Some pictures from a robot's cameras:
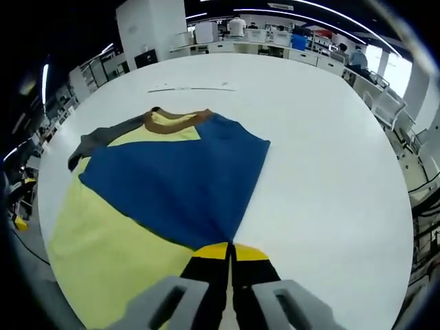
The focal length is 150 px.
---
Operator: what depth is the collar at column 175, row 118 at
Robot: Approximately 23.3 cm.
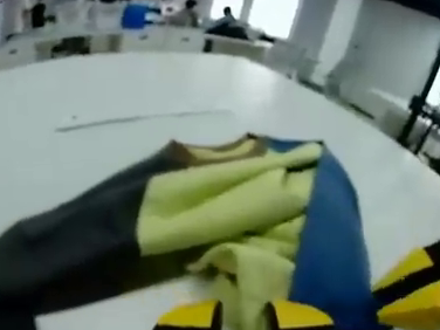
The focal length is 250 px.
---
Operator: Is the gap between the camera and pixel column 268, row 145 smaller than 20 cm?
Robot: No.
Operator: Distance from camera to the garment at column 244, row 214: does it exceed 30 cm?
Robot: No.
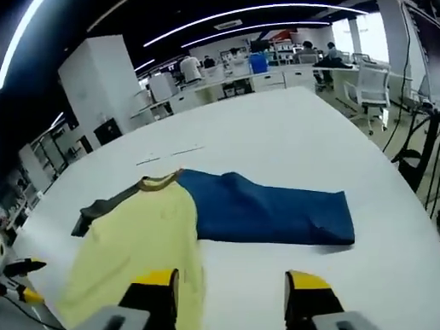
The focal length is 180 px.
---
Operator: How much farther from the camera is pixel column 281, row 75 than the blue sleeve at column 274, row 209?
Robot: Approximately 171.3 cm.
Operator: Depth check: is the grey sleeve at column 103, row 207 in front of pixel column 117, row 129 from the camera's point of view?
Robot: Yes.
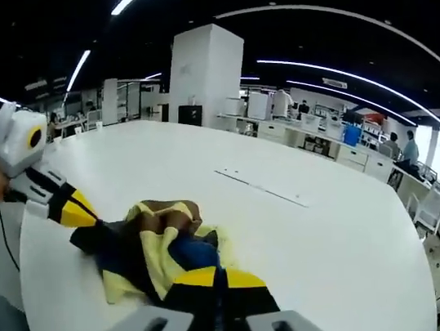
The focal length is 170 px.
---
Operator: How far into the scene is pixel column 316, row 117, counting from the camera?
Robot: Approximately 191.2 cm.
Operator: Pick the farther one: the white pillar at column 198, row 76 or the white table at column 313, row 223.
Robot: The white pillar.
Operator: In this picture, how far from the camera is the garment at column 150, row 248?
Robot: Approximately 12.3 cm.
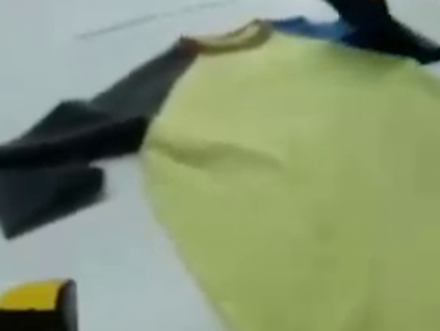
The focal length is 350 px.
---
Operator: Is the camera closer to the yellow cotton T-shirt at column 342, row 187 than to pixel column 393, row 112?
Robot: Yes.
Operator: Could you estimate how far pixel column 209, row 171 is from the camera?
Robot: Approximately 27.4 cm.
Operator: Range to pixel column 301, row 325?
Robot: Approximately 18.7 cm.
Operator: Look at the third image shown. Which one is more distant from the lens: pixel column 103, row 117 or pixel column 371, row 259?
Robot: Pixel column 103, row 117.
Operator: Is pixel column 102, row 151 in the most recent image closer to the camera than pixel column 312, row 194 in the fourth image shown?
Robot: Yes.
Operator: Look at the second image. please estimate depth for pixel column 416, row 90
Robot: Approximately 302.7 cm.
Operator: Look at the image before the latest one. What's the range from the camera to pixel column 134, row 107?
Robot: Approximately 558.1 cm.
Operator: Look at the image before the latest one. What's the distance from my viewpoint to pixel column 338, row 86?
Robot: Approximately 452.0 cm.
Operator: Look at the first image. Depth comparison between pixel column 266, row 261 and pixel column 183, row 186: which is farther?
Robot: Pixel column 183, row 186.
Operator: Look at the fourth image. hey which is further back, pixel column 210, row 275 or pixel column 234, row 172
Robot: Pixel column 234, row 172.
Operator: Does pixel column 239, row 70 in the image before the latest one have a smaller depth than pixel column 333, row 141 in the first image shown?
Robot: No.
